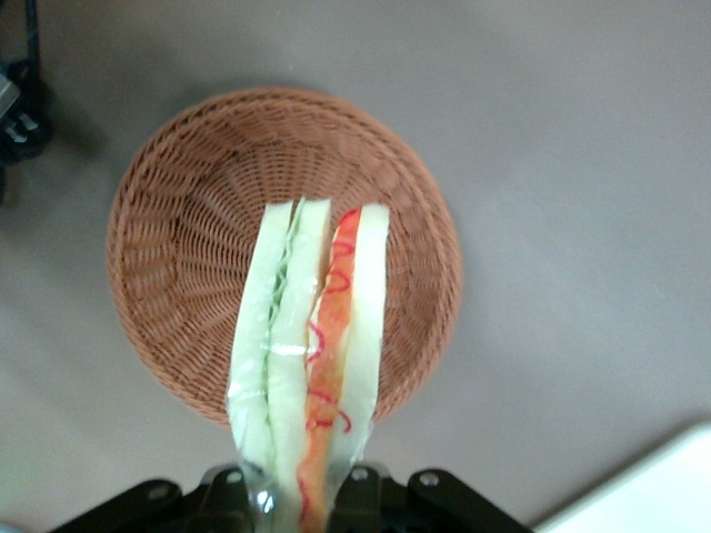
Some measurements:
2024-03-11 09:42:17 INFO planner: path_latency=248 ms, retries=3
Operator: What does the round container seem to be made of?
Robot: Woven wicker or rattan
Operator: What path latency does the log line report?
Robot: 248 ms
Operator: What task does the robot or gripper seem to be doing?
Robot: Placing a wrapped sandwich in a basket
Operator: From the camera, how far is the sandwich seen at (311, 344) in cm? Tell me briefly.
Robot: 12.4 centimeters or so.
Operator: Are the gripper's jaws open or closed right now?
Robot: They are partly open, with an object held between them.
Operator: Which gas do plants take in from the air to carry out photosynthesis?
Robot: Plants take in carbon dioxide for photosynthesis.
